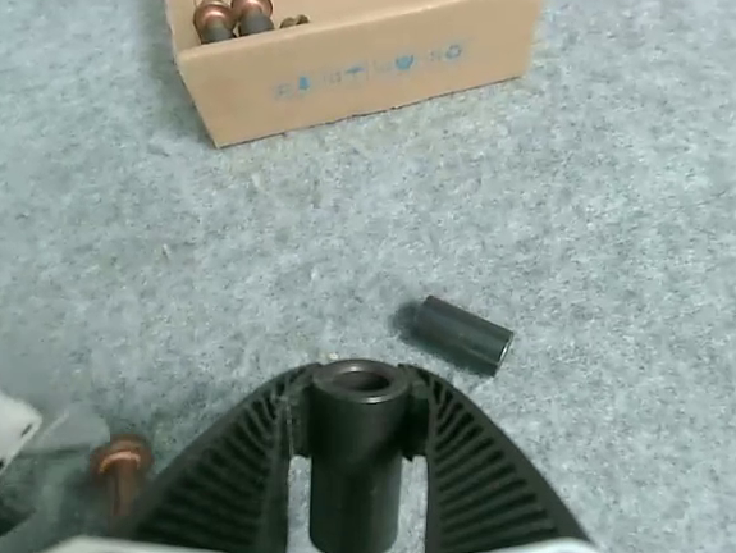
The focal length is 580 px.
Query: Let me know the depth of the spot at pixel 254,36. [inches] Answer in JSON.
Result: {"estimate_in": 9}
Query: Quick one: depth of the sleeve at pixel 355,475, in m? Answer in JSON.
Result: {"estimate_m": 0.11}
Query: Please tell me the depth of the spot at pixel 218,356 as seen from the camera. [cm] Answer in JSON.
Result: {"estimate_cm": 22}
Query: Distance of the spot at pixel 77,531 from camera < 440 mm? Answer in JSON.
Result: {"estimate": true}
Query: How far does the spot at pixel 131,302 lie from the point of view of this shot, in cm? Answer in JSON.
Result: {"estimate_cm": 23}
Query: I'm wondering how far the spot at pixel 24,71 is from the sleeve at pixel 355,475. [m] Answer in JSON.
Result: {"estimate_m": 0.30}
